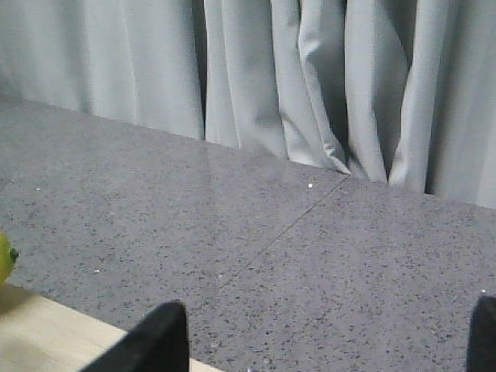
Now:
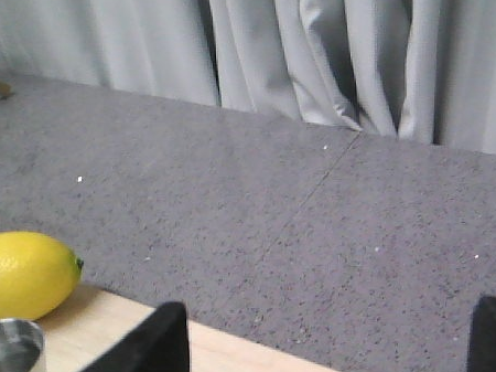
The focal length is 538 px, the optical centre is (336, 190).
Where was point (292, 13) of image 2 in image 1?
[290, 44]
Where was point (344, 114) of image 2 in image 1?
[333, 154]
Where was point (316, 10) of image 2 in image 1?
[315, 42]
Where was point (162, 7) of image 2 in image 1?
[158, 32]
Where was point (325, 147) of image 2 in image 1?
[311, 185]
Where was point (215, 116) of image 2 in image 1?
[197, 147]
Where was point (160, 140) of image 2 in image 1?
[134, 163]
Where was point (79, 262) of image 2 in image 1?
[14, 253]
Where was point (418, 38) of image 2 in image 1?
[419, 77]
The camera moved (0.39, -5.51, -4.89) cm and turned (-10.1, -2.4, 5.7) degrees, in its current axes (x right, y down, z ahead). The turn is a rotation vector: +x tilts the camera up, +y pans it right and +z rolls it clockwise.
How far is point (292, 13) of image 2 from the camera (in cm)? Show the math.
In image 1: (290, 44)
Lens distortion: small
Without the rotation = (290, 44) rotated by (10.1, 2.4, -5.7) degrees = (290, -59)
Disparity in y = -59 - 13 = -72 px
Pixels from centre = -59 - 190 = -249 px
Depth = (focal length * move down - pixels from centre * move ahead) / disparity = (538 * (-5.51) - (-249) * (-4.89)) / (-72) = (-2964.38 - 1217.61) / (-72) = -4181.99 / (-72) = 58.1 cm
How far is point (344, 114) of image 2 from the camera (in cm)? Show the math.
In image 1: (333, 154)
Lens distortion: small
Without the rotation = (333, 154) rotated by (10.1, 2.4, -5.7) degrees = (347, 56)
Disparity in y = 56 - 114 = -58 px
Pixels from centre = 56 - 190 = -134 px
Depth = (focal length * move down - pixels from centre * move ahead) / disparity = (538 * (-5.51) - (-134) * (-4.89)) / (-58) = (-2964.38 - 655.26) / (-58) = -3619.64 / (-58) = 62.4 cm
